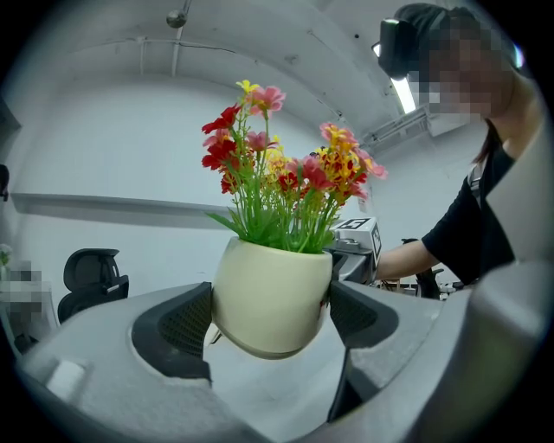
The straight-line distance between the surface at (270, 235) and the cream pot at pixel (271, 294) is 4 centimeters.
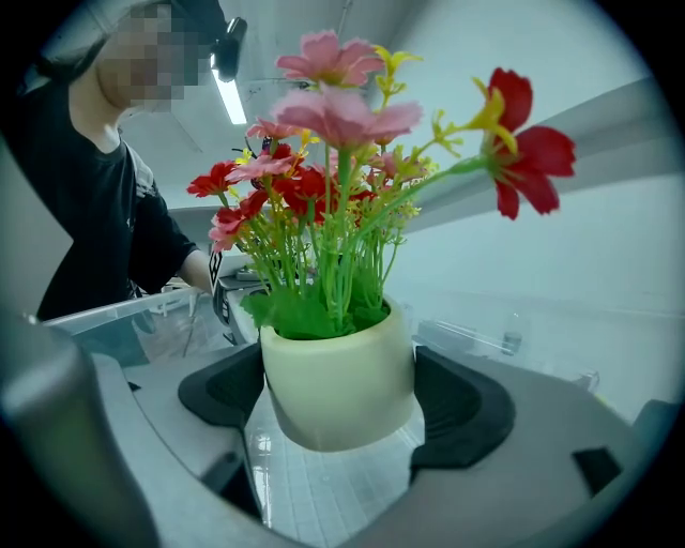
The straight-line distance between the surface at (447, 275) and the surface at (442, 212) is 34 centimeters.
